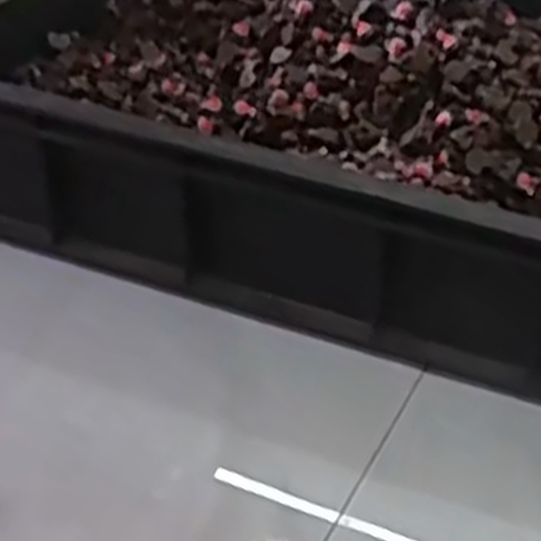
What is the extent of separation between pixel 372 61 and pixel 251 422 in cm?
31.1

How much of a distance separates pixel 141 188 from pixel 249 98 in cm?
15.2

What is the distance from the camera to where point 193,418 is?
63.7 centimetres

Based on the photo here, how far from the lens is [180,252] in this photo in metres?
0.701

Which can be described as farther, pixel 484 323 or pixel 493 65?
pixel 493 65

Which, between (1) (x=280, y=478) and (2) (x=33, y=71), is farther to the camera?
(2) (x=33, y=71)

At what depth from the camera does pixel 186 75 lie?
84.8 centimetres

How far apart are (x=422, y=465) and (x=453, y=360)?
8.1 centimetres

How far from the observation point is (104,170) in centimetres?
69.6

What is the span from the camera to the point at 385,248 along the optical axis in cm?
64.1

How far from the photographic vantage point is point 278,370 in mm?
675

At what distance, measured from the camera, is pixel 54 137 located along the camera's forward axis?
2.237 ft

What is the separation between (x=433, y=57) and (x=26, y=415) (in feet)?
1.284

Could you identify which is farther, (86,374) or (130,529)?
(86,374)

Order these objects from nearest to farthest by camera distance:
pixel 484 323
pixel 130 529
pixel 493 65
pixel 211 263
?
pixel 130 529 < pixel 484 323 < pixel 211 263 < pixel 493 65

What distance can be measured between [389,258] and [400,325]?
0.045 meters

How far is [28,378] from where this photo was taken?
0.660m

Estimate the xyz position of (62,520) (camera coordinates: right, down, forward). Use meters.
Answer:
(-0.114, 0.138, 0.571)

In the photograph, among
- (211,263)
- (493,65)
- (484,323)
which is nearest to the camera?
(484,323)

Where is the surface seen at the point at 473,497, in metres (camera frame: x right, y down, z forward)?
(0.116, 0.129, 0.578)

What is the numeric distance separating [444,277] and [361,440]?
111mm

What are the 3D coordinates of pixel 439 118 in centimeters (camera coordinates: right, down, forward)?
(12.0, -10.7, 75.2)

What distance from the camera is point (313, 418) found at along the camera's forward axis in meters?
0.634
